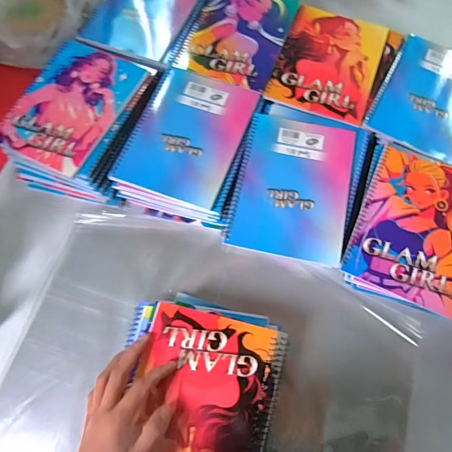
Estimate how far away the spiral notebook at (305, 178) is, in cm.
49.0
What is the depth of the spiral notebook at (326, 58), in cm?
57.1
